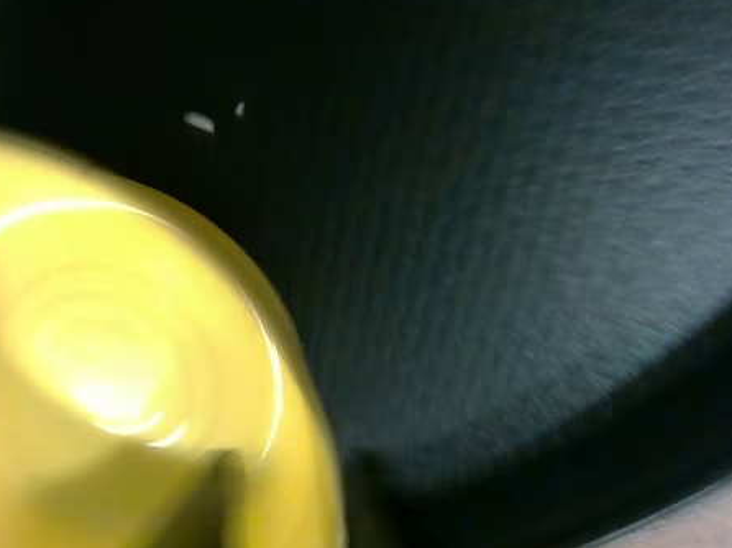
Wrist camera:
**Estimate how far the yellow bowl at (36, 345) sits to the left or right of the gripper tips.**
2.5 inches left to line up with the yellow bowl at (36, 345).

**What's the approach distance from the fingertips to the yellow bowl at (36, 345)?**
1.6 inches ahead.

